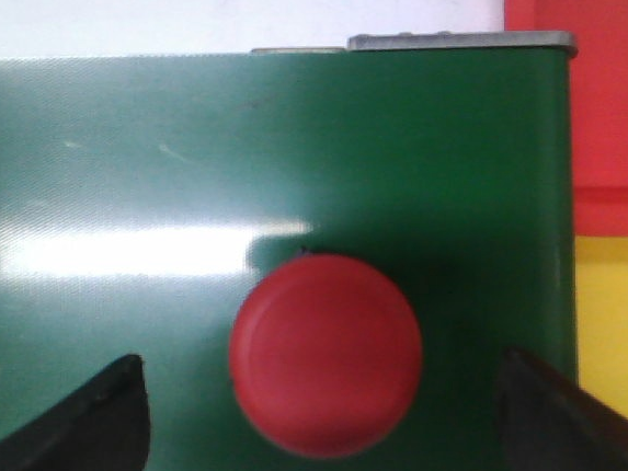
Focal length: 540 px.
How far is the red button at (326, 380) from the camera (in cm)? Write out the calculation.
Physical span ~ 4.5 cm
Edge pixels: (326, 255), (326, 457)
Span in the image = 457 - 255 = 202 px
Distance from the camera = focal length * physical span / span in the image = 540 * 4.5 / 202 = 12.0 cm
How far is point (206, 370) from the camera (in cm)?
18.1
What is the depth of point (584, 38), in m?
0.258
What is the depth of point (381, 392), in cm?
11.9
